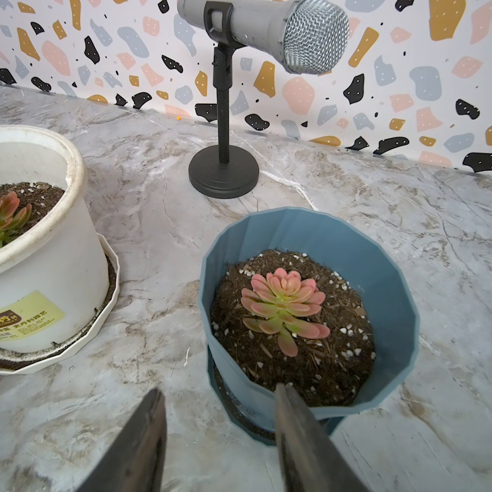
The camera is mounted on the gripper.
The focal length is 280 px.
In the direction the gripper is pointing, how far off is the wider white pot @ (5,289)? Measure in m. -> 0.094 m
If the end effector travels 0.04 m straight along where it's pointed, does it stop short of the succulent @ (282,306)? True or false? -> true
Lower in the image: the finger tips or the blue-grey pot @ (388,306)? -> the finger tips
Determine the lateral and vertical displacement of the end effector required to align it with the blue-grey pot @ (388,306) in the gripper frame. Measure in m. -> 0.115 m right; 0.034 m down
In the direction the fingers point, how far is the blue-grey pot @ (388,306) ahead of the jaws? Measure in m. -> 0.093 m
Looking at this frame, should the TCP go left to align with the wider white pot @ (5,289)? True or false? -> true
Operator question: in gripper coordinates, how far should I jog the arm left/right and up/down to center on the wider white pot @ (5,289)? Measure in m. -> 0.152 m left; 0.024 m down
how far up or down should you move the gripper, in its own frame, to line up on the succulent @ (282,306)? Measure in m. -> 0.038 m down
